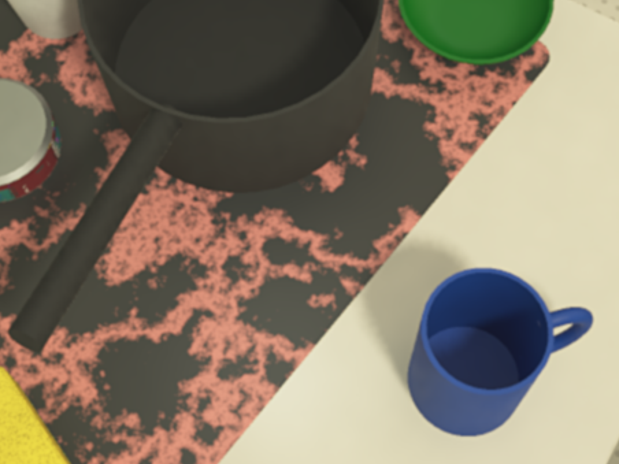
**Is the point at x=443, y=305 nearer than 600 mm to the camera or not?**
No

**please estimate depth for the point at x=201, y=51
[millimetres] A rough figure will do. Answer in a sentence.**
Its depth is about 846 mm.

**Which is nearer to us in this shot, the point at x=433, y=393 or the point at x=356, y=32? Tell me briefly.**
Going with the point at x=433, y=393.

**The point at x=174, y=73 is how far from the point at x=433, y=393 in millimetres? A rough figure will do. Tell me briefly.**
Close to 314 mm.

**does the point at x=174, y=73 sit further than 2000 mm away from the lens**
No

